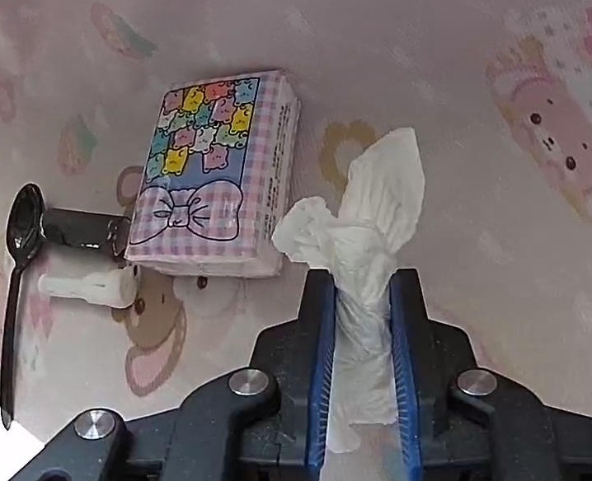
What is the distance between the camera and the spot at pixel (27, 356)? Approximately 210 mm
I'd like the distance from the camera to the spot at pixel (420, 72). Approximately 173 mm
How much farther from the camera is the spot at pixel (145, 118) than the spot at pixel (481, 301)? Approximately 70 mm
